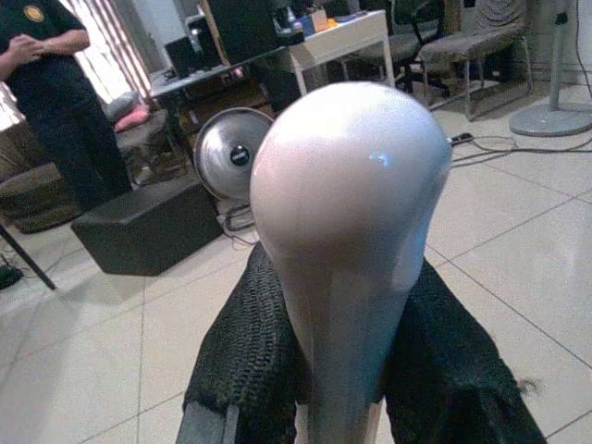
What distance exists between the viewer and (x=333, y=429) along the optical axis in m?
0.080

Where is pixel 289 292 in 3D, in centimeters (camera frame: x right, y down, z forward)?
(-0.1, 1.0, 5.7)

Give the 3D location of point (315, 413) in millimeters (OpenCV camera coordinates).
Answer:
(3, 39, 76)

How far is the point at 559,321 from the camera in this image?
2.966 ft

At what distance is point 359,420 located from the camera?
0.267 ft

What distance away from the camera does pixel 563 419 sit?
74.9 cm

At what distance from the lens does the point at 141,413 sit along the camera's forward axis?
1.007 m

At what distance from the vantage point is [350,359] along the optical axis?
63 millimetres

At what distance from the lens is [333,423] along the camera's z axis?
0.258 ft

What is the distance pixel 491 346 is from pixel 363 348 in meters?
0.028

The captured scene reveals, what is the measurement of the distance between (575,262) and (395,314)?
121.0 centimetres

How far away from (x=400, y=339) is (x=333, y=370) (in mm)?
15

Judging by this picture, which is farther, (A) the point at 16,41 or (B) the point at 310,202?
(A) the point at 16,41

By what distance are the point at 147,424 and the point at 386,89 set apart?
44.81 inches

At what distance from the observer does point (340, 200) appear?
61 millimetres

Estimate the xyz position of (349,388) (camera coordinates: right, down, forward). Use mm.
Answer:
(9, 31, 70)

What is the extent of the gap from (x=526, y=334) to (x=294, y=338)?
103.1 centimetres

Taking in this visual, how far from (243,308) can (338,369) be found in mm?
19

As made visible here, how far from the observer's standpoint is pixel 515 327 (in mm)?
919

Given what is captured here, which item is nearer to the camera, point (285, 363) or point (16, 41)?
point (285, 363)
